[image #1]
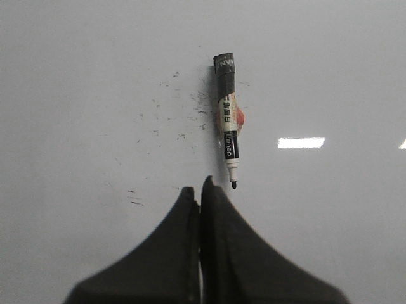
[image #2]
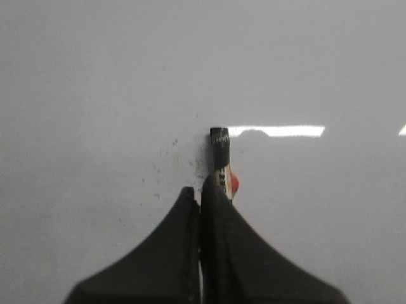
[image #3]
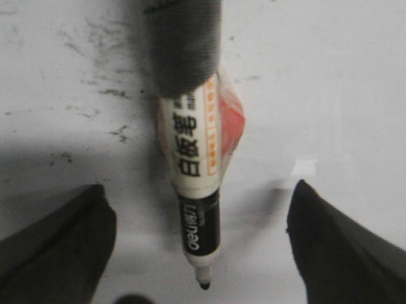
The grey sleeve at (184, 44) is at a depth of 2.8 inches.
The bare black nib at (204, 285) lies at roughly 5.1 inches from the camera.
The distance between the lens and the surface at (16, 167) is 4.6 inches.
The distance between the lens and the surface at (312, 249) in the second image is 14.2 inches.
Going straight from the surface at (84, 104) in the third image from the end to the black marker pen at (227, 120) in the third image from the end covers 6.1 inches.
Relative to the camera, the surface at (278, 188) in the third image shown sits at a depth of 5.2 inches.
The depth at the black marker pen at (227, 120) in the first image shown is 12.2 inches.
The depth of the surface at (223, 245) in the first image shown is 3.0 inches.
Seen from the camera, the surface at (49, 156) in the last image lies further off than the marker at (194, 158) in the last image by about 1.1 inches.
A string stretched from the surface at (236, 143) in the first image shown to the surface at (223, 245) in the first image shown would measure 9.3 inches.
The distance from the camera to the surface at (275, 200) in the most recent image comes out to 5.3 inches.
